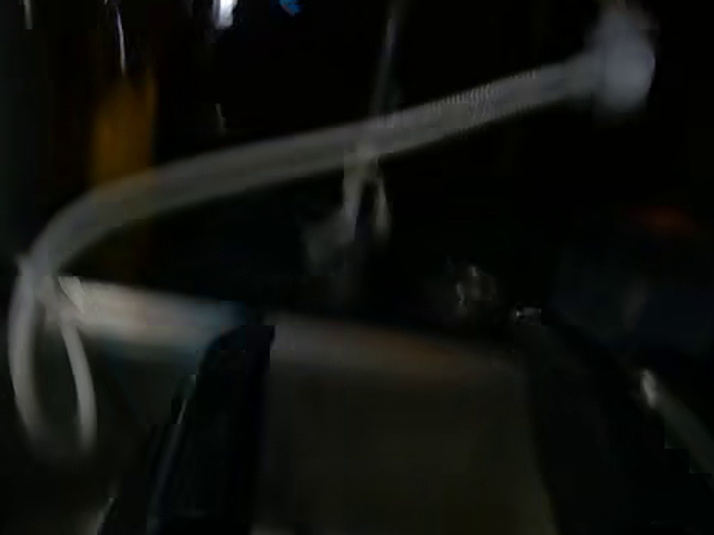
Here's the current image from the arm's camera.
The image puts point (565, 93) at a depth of 37 centimetres.
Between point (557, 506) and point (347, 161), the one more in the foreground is point (557, 506).
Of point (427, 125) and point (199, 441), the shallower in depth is point (199, 441).
